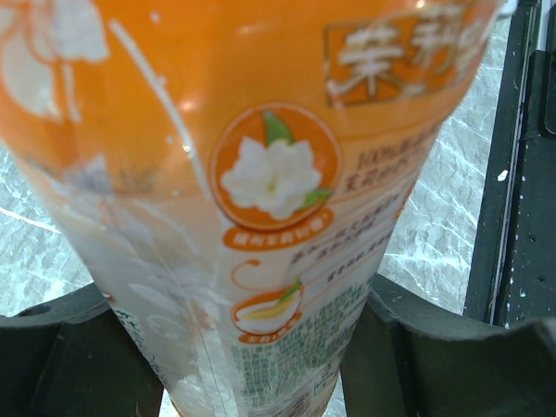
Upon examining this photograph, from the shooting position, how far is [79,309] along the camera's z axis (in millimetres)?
81

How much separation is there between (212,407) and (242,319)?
45mm

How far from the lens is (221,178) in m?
0.047

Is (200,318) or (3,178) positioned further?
(3,178)

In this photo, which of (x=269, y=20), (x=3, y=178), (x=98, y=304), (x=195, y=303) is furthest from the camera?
(x=3, y=178)

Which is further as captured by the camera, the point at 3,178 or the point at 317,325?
the point at 3,178

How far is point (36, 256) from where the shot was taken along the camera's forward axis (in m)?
0.285

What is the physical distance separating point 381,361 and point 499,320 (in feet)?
0.890

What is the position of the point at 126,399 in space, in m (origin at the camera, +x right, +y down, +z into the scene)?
(-0.039, 0.050, 0.093)

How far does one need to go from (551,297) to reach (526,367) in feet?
1.105

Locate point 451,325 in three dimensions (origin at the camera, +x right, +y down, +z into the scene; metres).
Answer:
(0.034, 0.023, 0.071)

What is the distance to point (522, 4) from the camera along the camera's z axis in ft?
1.443

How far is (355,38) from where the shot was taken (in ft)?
0.140

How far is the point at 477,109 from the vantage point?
37.2 cm

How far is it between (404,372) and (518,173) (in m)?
0.353

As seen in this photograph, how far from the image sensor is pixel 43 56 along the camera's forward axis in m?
0.042

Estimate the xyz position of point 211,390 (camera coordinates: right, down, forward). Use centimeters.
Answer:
(-1.6, 4.4, 8.7)

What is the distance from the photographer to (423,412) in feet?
0.223

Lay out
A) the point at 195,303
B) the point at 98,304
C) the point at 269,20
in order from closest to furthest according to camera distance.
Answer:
the point at 269,20 < the point at 195,303 < the point at 98,304

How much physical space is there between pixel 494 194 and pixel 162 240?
1.185ft

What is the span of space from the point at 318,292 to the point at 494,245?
314 mm

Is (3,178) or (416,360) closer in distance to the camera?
(416,360)

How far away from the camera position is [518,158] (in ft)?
1.172
